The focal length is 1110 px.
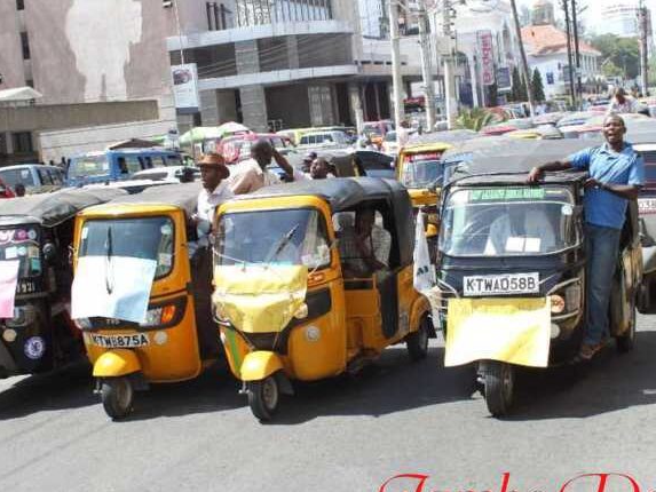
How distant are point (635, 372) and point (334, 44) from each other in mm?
69944

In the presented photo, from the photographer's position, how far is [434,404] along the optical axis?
9.13 meters

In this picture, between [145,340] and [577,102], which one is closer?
[145,340]

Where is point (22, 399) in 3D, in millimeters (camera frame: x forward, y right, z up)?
(11186, -3090, -1557)

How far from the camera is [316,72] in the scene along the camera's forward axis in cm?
7287

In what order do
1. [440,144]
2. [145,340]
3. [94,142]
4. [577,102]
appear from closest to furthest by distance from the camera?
1. [145,340]
2. [440,144]
3. [94,142]
4. [577,102]

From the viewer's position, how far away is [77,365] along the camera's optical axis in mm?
12414

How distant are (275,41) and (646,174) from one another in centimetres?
6282

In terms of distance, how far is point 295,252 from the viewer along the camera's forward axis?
363 inches

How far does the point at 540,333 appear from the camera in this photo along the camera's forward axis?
8.42m

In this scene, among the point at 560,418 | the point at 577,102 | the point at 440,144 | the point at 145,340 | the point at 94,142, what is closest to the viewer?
the point at 560,418

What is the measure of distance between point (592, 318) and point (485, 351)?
52.9 inches

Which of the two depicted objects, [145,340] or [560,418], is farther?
[145,340]

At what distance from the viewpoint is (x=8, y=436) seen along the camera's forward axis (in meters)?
9.62

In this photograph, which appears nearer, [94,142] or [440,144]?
[440,144]

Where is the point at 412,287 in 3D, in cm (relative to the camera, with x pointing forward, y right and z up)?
(1108, 85, -42)

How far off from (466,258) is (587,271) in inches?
44.6

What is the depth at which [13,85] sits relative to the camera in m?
69.7

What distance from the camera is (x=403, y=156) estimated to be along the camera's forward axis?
67.1 ft

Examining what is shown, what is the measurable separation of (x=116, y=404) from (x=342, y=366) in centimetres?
200

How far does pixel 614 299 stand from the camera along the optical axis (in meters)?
9.77

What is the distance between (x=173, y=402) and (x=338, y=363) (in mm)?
1812

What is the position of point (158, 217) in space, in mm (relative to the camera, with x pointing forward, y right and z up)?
(9937, -1520, 252)
